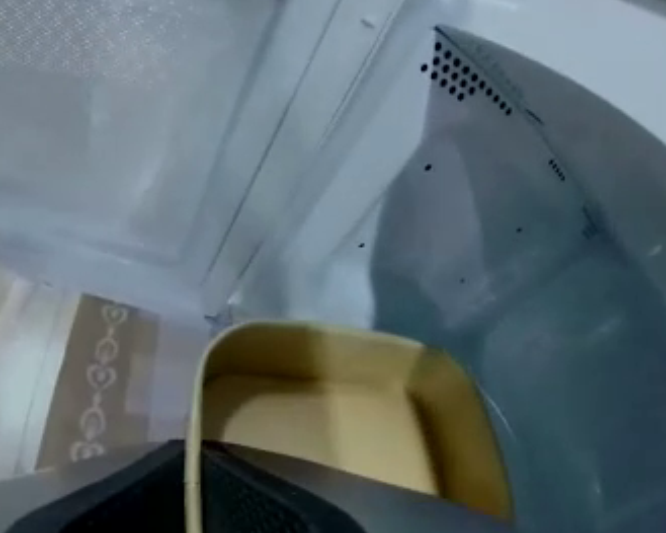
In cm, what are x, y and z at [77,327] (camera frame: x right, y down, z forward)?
(-16.0, 3.9, 14.6)

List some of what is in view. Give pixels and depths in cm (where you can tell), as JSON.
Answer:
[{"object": "yellow food container", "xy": [341, 428], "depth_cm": 15.8}, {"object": "open microwave", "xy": [614, 317]}]

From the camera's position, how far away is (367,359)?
170 mm

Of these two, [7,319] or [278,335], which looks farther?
[7,319]

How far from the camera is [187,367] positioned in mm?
179

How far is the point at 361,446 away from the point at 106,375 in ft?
0.514

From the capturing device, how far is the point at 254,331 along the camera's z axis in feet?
0.440

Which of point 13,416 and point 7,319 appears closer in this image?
point 13,416

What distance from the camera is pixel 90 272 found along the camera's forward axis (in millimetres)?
157

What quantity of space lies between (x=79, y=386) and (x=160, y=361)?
0.181 ft

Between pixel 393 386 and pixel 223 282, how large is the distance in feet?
0.400

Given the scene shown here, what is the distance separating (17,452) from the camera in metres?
0.407

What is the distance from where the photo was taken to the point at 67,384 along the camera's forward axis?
123 mm

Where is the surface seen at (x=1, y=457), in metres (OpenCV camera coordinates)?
(-0.779, 0.500, 0.372)

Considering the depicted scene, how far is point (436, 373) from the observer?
0.625 ft

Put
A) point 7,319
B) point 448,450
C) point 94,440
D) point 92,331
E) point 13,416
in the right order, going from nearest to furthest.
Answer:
point 94,440 < point 92,331 < point 448,450 < point 13,416 < point 7,319

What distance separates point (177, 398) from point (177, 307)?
0.064 m

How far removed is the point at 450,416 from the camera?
0.187 meters
